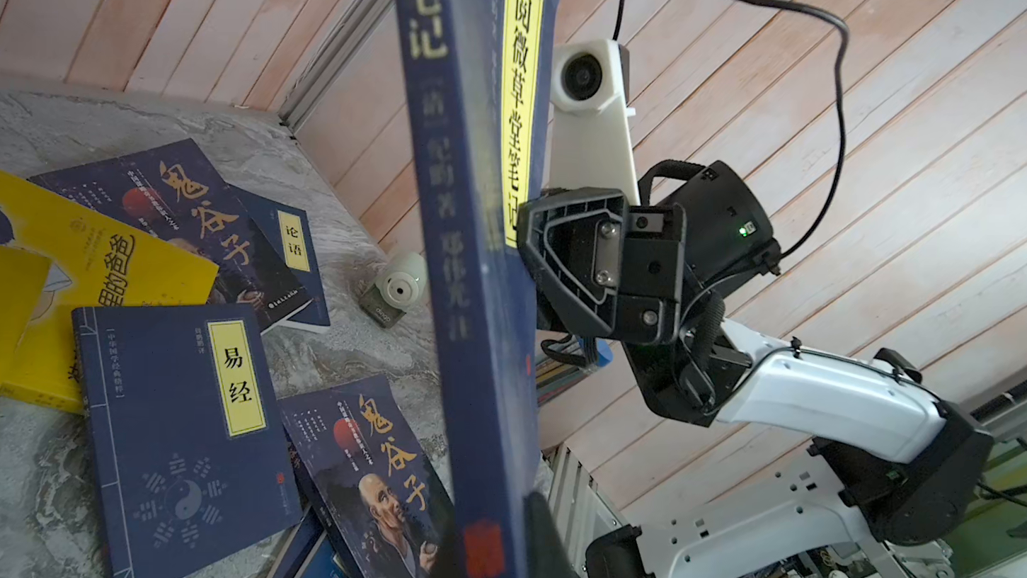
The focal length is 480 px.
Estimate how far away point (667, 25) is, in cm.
67.9
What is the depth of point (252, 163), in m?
0.641
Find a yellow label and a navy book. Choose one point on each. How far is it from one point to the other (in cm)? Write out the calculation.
Yellow label: at (235, 368), depth ≈ 40.2 cm
Navy book: at (197, 486), depth ≈ 33.8 cm
Difference in the image plane ≈ 6.4 cm
Depth difference = 40.2 - 33.8 = 6.4 cm
Total distance = √(difference in the image plane² + depth difference²) = √(6.4² + 6.4²) = 9.1 cm
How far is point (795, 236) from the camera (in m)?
0.684
